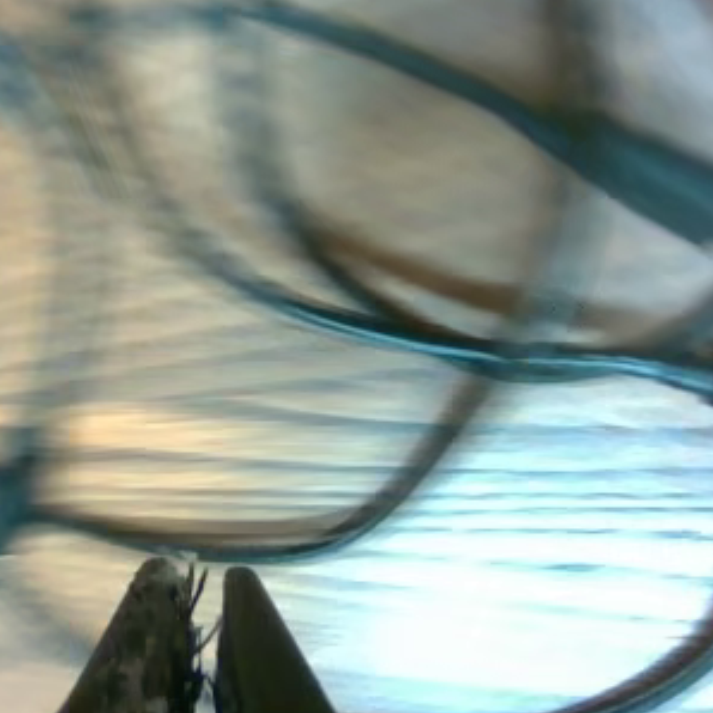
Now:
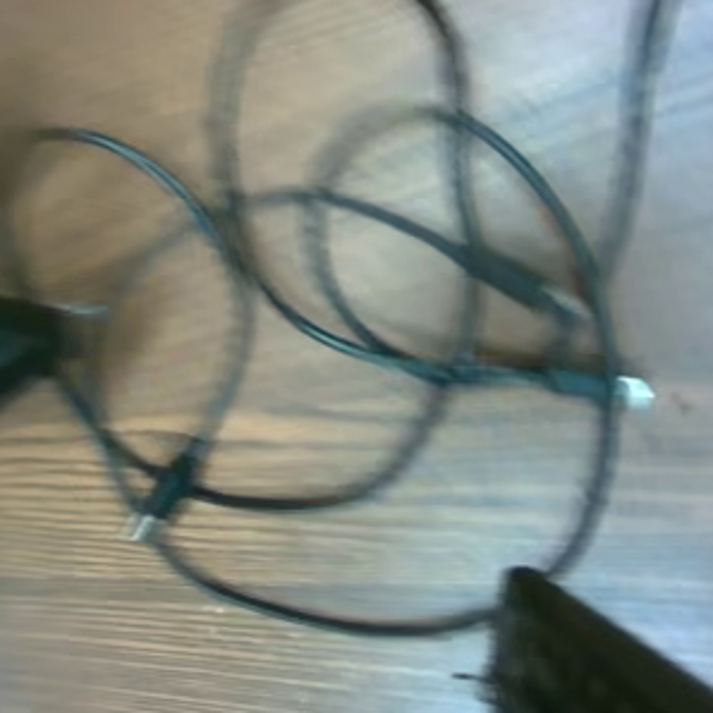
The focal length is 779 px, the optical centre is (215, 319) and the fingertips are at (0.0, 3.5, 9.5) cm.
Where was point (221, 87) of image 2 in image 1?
out of view
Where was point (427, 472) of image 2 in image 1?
[448, 511]
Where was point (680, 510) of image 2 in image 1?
out of view
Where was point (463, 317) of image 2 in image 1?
[544, 250]
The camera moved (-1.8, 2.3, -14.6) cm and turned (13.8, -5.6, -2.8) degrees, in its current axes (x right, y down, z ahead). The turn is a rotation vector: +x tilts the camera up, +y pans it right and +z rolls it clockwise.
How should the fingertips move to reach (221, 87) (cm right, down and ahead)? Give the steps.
In image 1: out of view, so can't triangulate
Depth ≈ 30.3 cm
Right of the camera = (x - centre x) * depth / focal length = (221 - 215) * 30.3 / 779 = 0.2 cm
Down from the camera = (y - centre y) * depth / focal length = (87 - 319) * 30.3 / 779 = -9.0 cm
Offset = (right, down, depth) - fingertips = (0.2, -9.0, 30.3) - (0.0, 3.5, 9.5) = (0.2, -12.5, 20.8) cm
Would closing now pinch that exact spot? no
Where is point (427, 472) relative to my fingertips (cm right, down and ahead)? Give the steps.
In image 1: (448, 511)
Lens distortion: small
Without the rotation = (448, 511) rotated by (-13.8, 5.6, 2.8) degrees = (546, 754)
Shift in y = 754 - 472 = 282 px
Pixels from centre = 754 - 319 = 435 px
Depth = (focal length * move down - pixels from centre * move ahead) / shift = (779 * 2.3 - 435 * (-14.6)) / 282 = (1791.7 - (-6351)) / 282 = 8142.7 / 282 = 28.9 cm
Right of the camera = (x - centre x) * depth / focal length = (427 - 215) * 28.9 / 779 = 7.9 cm
Down from the camera = (y - centre y) * depth / focal length = (472 - 319) * 28.9 / 779 = 5.7 cm
Offset = (right, down, depth) - fingertips = (7.9, 5.7, 28.9) - (0.0, 3.5, 9.5) = (7.9, 2.2, 19.4) cm
Would closing now pinch that exact spot? no
